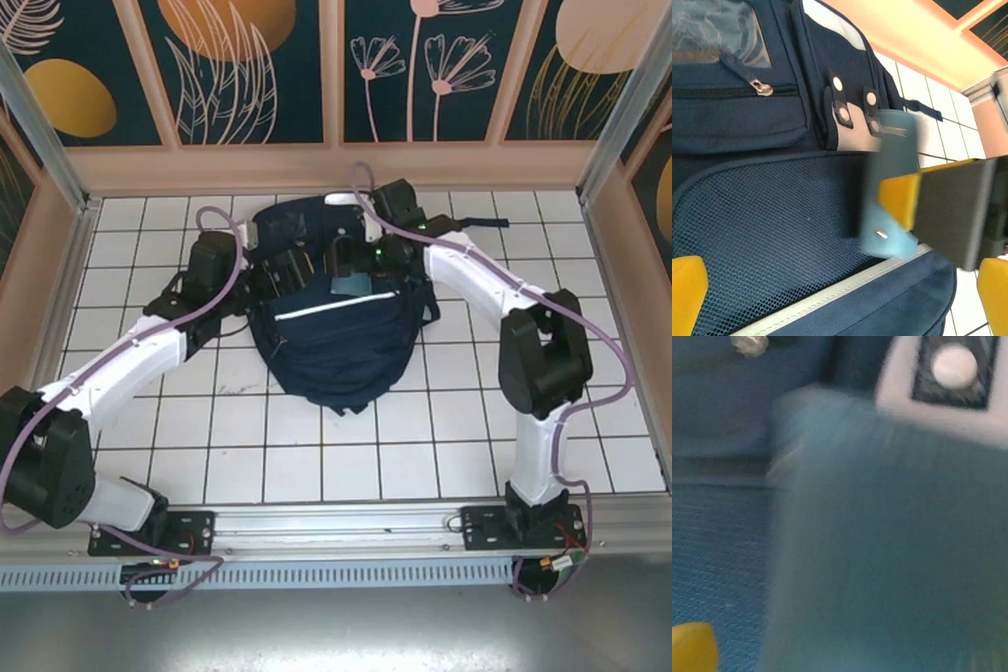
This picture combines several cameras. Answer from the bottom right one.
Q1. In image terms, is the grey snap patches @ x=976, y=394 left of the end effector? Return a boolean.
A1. False

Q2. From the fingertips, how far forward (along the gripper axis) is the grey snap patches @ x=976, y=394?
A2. 56 millimeters along the approach axis.

